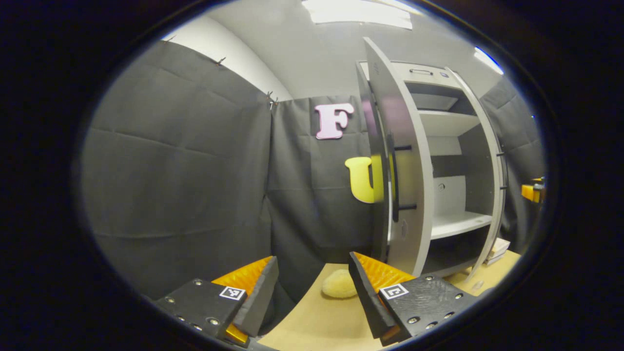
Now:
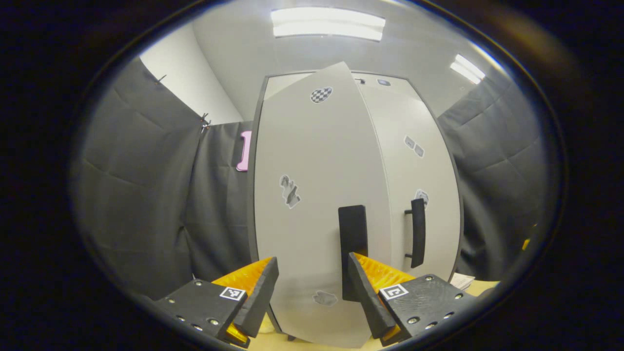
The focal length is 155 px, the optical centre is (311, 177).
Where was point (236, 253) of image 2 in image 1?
[321, 214]
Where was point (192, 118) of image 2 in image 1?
[260, 95]
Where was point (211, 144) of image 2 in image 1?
[286, 117]
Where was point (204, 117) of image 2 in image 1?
[269, 94]
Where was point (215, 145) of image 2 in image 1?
[290, 118]
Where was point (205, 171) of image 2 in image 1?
[285, 141]
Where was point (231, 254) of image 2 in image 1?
[316, 216]
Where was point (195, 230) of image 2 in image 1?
[277, 196]
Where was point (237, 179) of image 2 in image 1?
[318, 146]
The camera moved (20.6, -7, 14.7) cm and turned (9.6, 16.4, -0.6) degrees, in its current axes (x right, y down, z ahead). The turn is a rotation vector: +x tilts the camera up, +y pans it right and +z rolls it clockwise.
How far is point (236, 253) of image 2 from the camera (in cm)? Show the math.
Match in image 1: (321, 214)
Lens distortion: too large to triangulate
Estimated depth ≈ 68.3 cm
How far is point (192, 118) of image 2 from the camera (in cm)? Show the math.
Match in image 1: (260, 95)
Lens distortion: too large to triangulate
Estimated depth ≈ 84.3 cm
